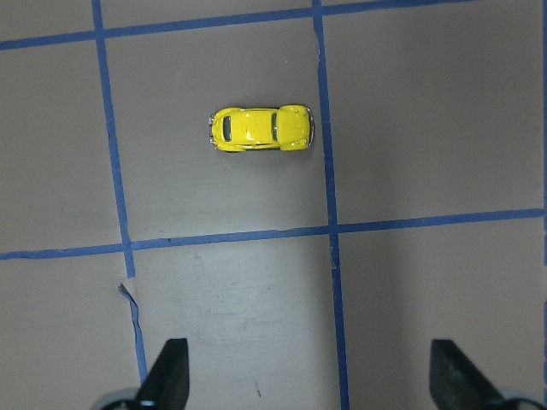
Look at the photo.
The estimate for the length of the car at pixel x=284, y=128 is 111 mm.
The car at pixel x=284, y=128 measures 42 mm across.
